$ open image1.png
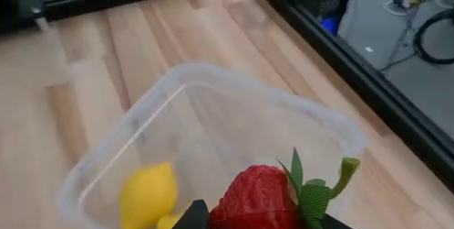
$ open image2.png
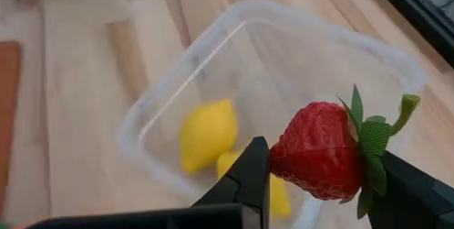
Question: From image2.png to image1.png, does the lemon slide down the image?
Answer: yes

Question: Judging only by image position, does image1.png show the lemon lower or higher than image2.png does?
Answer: lower

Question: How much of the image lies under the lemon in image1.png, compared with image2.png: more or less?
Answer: less

